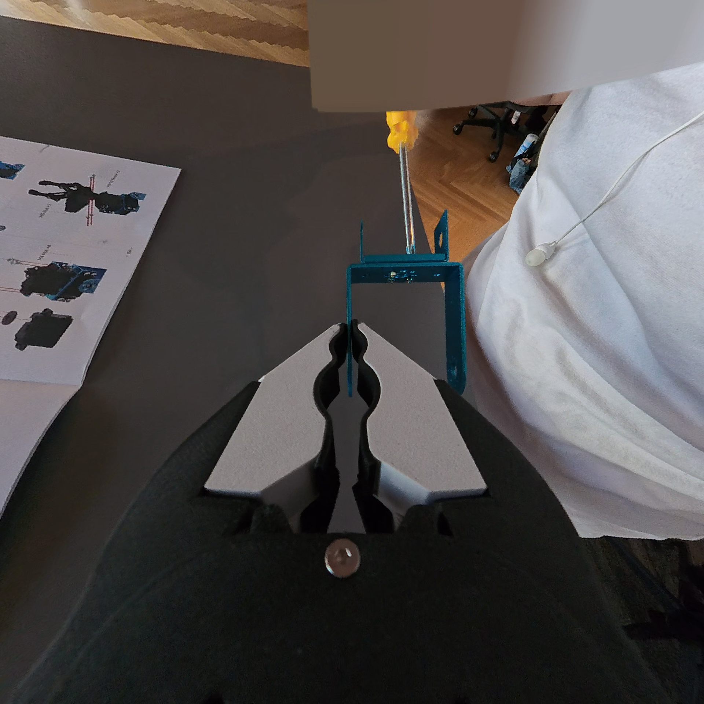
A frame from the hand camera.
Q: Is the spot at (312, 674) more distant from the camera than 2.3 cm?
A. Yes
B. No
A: A
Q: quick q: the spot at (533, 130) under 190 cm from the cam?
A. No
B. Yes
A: A
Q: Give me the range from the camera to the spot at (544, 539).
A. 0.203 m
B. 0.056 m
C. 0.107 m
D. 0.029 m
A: B
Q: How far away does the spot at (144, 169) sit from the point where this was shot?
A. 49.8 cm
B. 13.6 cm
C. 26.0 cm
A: C
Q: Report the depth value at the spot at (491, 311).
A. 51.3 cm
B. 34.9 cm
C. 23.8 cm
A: C
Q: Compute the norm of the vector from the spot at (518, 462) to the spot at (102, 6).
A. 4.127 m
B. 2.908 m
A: A
